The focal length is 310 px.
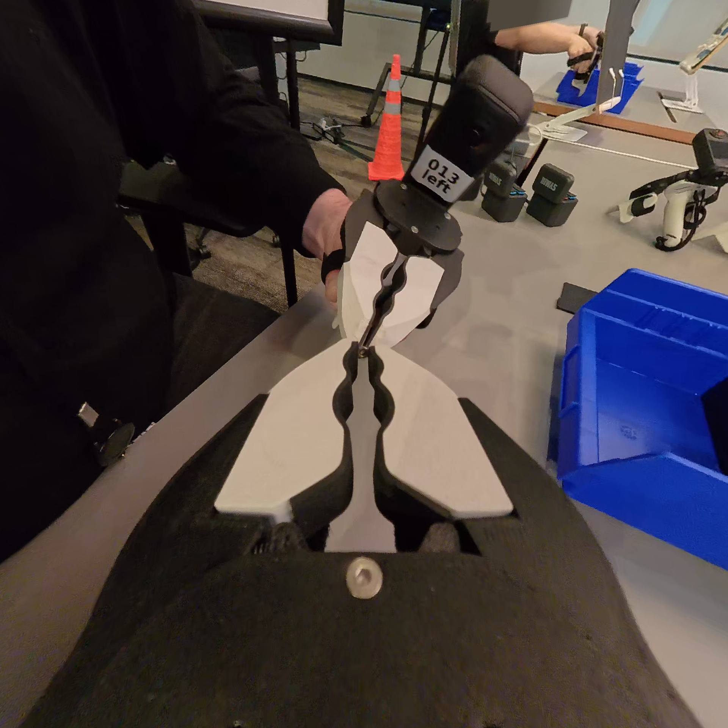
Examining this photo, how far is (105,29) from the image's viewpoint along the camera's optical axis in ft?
0.725

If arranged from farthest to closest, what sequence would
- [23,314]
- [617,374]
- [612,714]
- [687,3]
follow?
[687,3]
[617,374]
[23,314]
[612,714]

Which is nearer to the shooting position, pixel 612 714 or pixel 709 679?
pixel 612 714

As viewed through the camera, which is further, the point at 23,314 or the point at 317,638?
the point at 23,314

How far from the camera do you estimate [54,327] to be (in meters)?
0.187

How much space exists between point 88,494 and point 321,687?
0.265 m

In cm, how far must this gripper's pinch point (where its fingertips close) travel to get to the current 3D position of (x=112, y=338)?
19.7

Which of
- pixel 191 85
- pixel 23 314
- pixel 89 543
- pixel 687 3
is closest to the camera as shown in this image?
pixel 23 314

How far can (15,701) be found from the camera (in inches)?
6.07

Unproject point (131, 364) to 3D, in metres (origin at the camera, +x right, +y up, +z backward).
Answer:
(-0.181, 0.000, -0.237)

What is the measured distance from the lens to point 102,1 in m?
0.211

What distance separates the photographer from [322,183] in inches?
12.37

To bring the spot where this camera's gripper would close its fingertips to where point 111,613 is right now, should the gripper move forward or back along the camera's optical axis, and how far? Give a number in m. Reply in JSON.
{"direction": "back", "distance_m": 0.096}

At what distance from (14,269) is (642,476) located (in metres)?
0.378

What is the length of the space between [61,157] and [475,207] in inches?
25.40

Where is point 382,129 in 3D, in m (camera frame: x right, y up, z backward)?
(0.138, 1.730, -2.254)

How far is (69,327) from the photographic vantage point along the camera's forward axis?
7.66 inches

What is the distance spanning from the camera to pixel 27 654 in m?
0.165

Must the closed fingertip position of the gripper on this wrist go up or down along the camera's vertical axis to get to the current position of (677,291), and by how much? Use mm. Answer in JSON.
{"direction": "up", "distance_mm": 60}

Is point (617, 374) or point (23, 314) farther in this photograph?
point (617, 374)

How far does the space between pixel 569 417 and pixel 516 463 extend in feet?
0.734

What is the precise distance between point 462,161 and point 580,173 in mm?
925

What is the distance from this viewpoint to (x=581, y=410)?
241 millimetres

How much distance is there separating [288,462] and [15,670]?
23.1 centimetres

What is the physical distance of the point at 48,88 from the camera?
16.9 cm

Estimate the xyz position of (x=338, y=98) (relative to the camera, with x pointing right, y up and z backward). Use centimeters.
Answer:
(-34.4, 352.2, -404.4)

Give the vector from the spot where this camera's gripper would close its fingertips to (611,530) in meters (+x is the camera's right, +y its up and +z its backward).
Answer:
(0.190, -0.135, -0.090)
